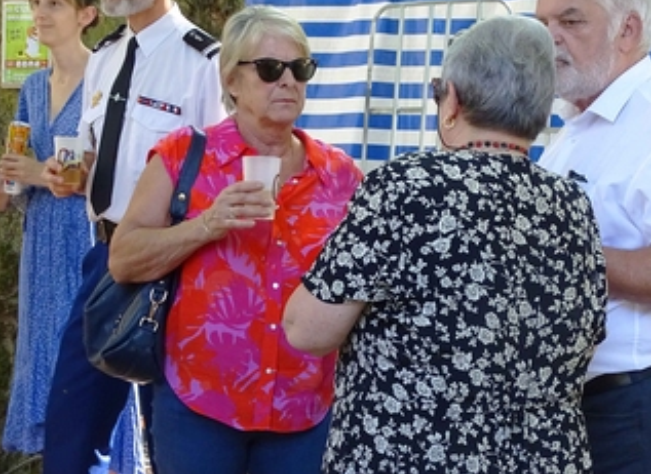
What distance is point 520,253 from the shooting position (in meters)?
2.34

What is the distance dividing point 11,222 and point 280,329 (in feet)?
8.05

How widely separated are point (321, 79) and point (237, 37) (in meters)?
5.75

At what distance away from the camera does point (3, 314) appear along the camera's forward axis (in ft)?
16.6

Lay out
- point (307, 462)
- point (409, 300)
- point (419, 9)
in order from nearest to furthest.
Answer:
point (409, 300), point (307, 462), point (419, 9)

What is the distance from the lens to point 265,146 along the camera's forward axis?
10.1 feet

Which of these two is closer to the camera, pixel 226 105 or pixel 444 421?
pixel 444 421

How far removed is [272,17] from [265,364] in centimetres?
82

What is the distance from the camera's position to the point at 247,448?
3.06 meters

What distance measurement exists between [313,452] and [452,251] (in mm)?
934

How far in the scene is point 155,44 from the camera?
150 inches

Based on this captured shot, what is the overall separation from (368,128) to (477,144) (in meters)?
6.07

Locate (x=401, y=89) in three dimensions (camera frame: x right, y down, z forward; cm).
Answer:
(50, -97, 844)

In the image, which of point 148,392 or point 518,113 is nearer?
point 518,113

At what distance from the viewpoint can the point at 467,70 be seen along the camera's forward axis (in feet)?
7.90

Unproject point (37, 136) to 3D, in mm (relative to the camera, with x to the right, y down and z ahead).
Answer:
(-947, -331, 4225)

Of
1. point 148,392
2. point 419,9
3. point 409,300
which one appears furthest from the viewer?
point 419,9

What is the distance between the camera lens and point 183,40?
3.82 meters

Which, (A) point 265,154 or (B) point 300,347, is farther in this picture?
(A) point 265,154

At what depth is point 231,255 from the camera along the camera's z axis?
2973 mm

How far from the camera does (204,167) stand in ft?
10.0

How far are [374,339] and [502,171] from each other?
388mm

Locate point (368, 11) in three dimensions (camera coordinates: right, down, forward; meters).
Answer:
(0.29, -1.50, 8.52)
